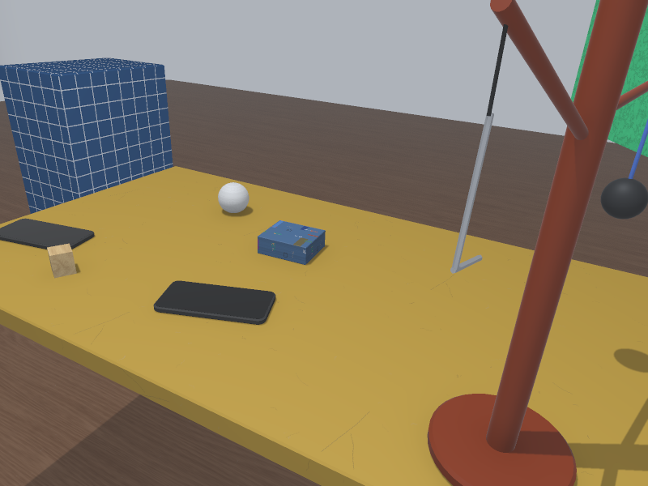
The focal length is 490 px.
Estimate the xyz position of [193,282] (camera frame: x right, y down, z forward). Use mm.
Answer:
(-179, 54, 672)

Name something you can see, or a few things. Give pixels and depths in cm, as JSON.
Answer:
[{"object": "phone", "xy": [44, 234], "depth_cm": 78.3}, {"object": "box", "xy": [291, 242], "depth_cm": 74.9}, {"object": "ball", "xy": [233, 198], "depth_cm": 88.6}]

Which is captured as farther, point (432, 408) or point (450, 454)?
point (432, 408)

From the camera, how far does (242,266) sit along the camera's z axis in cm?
73.5

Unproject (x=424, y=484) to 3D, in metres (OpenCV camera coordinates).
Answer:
(0.084, 0.202, 0.411)

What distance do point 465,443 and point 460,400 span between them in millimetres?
54

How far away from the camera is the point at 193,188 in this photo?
103.2 cm

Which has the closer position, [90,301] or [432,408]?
[432,408]

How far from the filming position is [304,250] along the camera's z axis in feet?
2.426

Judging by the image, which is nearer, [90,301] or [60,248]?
[90,301]

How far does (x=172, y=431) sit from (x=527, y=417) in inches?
38.73

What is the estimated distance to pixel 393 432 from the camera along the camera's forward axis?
1.510 feet

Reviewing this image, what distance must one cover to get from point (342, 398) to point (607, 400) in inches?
10.94

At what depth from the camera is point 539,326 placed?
1.216ft

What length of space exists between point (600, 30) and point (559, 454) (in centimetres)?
34.3

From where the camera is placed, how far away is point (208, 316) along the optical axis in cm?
60.8

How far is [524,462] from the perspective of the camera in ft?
1.376

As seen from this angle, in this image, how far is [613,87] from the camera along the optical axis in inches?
11.63
